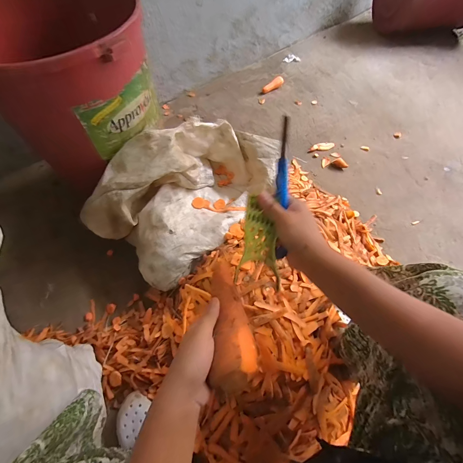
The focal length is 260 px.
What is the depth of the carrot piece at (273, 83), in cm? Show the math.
Edge pixels: (262, 94), (282, 77)
True size ≈ 13.3 cm
Size in pixels = √((282 − 262)² + (94 − 77)²) = 26 px
Depth = focal length × true size ÷ size in pixels = 260 × 13.3 ÷ 26 = 133.0 cm
